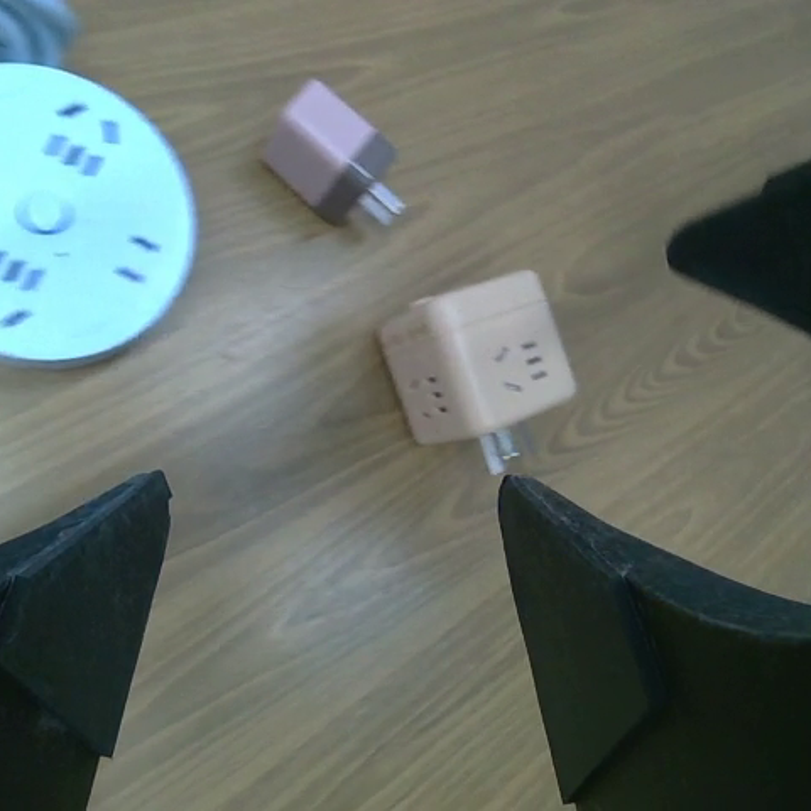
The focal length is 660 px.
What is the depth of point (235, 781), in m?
0.253
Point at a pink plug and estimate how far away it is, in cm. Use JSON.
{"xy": [326, 151], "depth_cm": 25.7}
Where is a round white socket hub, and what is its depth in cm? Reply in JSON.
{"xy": [29, 218], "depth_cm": 21.7}
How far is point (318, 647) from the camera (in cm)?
27.3
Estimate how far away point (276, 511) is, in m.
0.272
